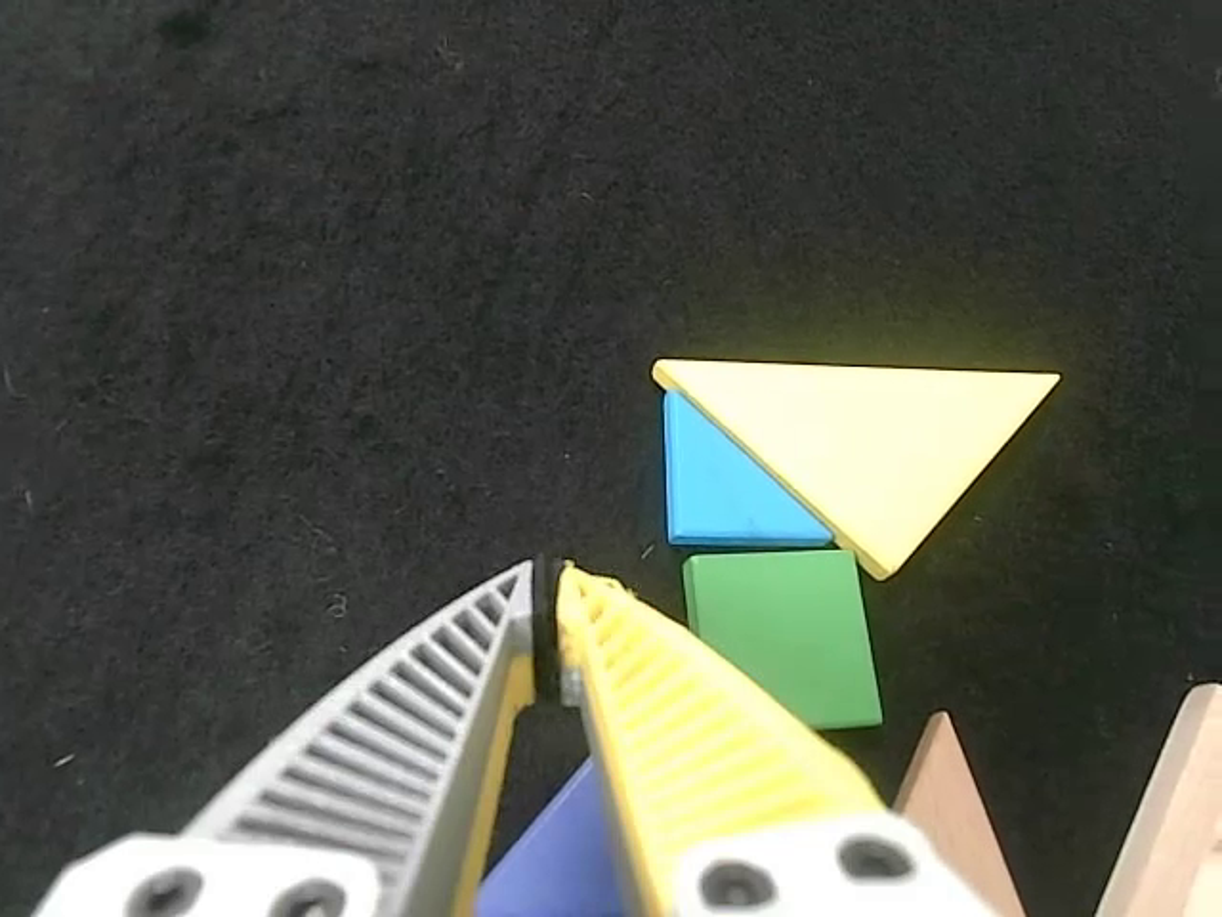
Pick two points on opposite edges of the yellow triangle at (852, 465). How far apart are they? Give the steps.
Real span ≈ 4.3 cm
Edges: (849, 550), (856, 366)
Apparent span = √((856 − 849)² + (550 − 366)²) = 184 px
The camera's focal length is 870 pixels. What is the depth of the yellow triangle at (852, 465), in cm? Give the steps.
Distance = focal length × real span / apparent span = 870 × 4.3 / 184 = 20.3 cm
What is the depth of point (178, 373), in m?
0.19
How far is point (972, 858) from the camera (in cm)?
16.2
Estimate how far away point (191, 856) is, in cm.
7.3
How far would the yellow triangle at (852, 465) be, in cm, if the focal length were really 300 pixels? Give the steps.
Distance = focal length × real span / apparent span = 300 × 4.3 / 184 = 7.0 cm
